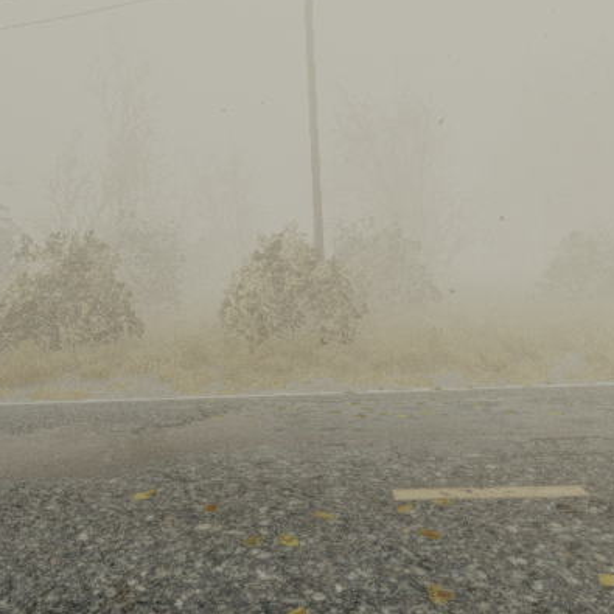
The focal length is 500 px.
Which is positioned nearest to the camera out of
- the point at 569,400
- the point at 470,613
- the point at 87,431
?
the point at 470,613

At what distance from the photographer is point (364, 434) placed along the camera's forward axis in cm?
571

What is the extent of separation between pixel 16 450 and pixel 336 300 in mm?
8756

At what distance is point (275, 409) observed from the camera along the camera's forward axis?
684cm

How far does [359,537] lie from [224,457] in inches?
72.6

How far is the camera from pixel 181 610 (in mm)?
2873

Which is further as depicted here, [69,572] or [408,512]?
[408,512]

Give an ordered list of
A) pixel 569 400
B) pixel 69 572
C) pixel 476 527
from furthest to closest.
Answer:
pixel 569 400 → pixel 476 527 → pixel 69 572

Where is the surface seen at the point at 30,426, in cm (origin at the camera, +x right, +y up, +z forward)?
(-360, -156, 616)

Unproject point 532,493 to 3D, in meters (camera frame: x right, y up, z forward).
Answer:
(1.75, -1.47, 4.29)

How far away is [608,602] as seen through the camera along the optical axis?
3.05m

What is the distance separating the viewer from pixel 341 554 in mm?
3438

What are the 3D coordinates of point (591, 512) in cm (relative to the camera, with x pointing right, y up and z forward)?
(204, -149, 401)

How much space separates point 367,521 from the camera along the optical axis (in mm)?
3842

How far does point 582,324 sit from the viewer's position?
12808 mm

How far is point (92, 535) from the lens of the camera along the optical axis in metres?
3.59

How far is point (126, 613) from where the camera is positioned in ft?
9.30

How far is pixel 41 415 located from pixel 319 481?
441 cm

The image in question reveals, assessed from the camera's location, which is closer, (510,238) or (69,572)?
(69,572)

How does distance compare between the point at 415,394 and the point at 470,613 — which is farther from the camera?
the point at 415,394

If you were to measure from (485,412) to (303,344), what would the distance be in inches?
182

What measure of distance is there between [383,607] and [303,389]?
228 inches
